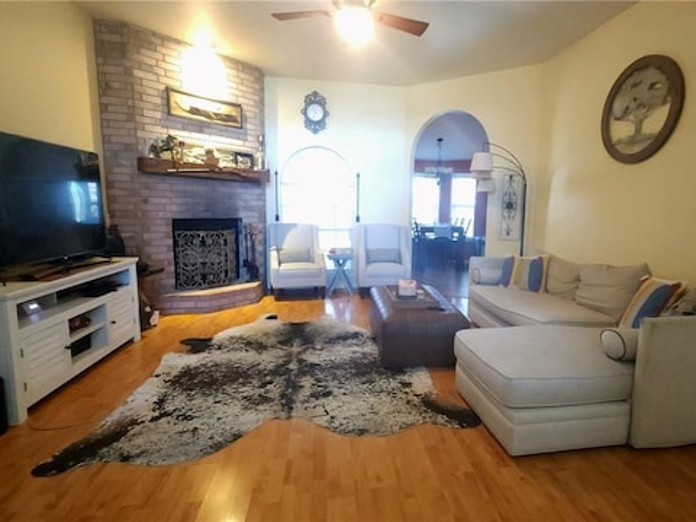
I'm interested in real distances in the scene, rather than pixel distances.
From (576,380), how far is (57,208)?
3.40 meters

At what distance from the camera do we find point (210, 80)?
451cm

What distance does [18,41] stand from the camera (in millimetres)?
2953

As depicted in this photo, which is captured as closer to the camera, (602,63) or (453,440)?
(453,440)

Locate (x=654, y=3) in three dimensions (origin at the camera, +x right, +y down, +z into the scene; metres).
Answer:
(2.26, -1.89, 2.55)

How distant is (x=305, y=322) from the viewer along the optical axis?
12.8 feet

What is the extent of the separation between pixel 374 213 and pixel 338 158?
3.03 feet

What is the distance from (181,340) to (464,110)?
13.6 ft

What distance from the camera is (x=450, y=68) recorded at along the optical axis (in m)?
4.40

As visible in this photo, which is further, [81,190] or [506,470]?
[81,190]

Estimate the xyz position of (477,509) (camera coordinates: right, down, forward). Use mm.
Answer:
(527, 999, 1476)

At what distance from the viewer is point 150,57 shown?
4.08 meters

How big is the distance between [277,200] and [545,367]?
14.2 feet

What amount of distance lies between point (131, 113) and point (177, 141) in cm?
47

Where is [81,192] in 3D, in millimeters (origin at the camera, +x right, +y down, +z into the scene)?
(-1982, -521, 3111)

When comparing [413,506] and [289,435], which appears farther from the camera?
[289,435]

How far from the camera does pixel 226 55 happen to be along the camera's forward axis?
4.52 metres

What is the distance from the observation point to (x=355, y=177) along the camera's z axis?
17.8ft

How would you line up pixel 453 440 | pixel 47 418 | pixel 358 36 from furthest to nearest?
pixel 358 36
pixel 47 418
pixel 453 440

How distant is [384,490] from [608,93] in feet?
11.6

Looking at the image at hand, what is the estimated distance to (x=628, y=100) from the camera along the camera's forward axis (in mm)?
2821

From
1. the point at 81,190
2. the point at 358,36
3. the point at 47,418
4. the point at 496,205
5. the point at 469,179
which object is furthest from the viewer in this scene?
the point at 469,179

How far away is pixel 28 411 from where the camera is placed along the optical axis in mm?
2376
